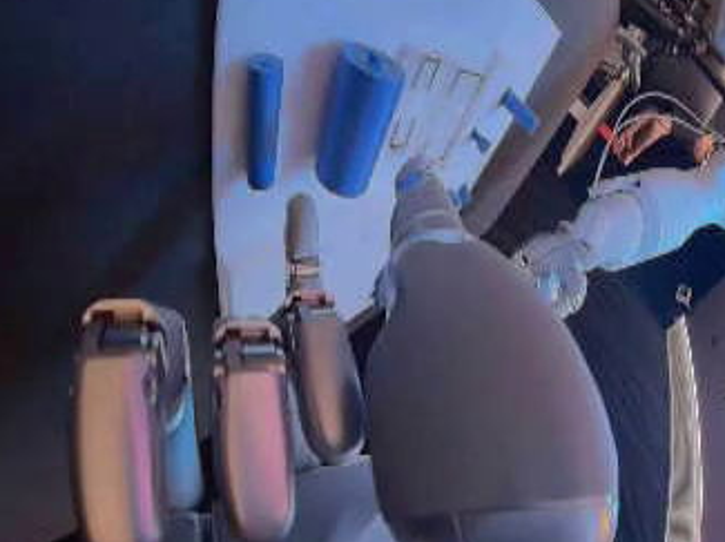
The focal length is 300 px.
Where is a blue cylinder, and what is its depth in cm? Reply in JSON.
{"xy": [366, 85], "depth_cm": 12.2}
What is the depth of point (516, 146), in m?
0.47
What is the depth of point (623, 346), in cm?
155.1
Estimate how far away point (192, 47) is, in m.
0.09
